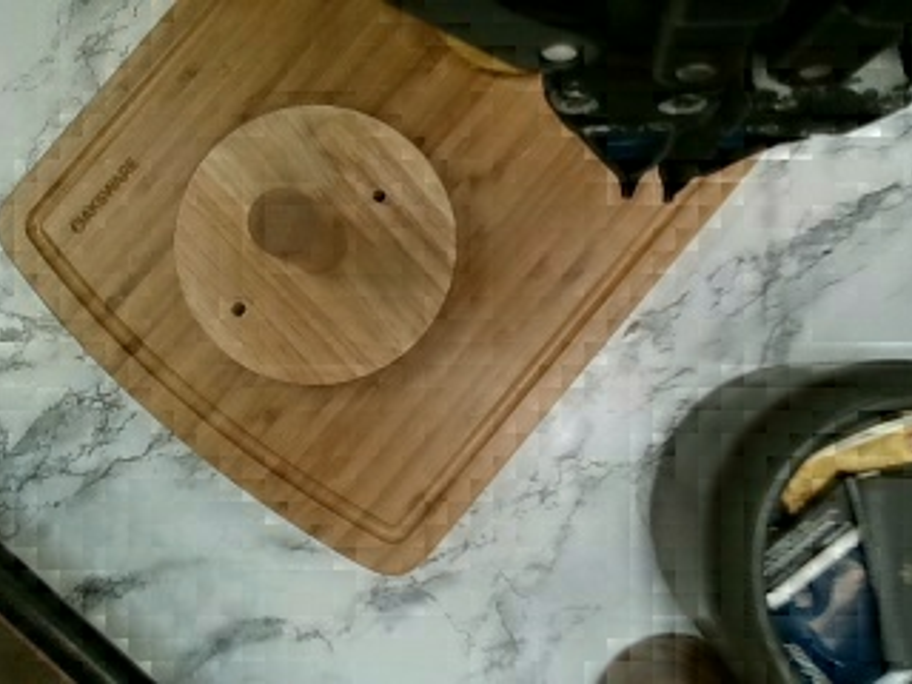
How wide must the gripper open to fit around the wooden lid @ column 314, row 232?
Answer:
about 14.0 centimeters
